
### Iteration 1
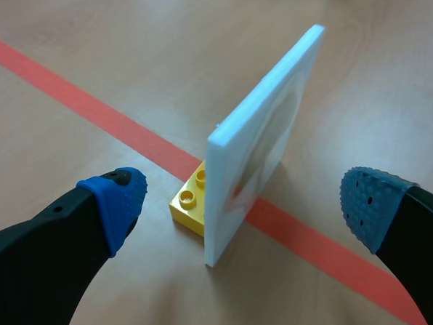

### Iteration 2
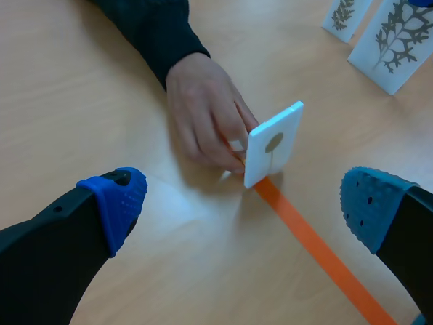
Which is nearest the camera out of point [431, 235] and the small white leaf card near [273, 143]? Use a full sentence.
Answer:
In the comparison between point [431, 235] and the small white leaf card near [273, 143], the closer to the camera is point [431, 235].
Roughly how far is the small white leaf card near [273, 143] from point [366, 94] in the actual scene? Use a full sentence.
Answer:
A straight line from the small white leaf card near [273, 143] to point [366, 94] would be 23.3 centimeters long.
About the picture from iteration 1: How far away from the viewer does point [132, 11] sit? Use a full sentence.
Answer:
The z-distance from the camera to point [132, 11] is 28.5 centimeters.
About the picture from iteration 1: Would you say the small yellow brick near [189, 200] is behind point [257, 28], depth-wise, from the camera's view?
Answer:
no
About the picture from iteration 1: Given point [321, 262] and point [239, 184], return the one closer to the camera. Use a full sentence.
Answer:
Measured from the camera, the closer of point [321, 262] and point [239, 184] is point [239, 184].
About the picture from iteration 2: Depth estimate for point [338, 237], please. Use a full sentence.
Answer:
The z-distance from the camera to point [338, 237] is 27.3 centimeters.
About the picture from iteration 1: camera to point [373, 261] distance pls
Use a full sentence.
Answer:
The camera depth at point [373, 261] is 16.0 centimeters.
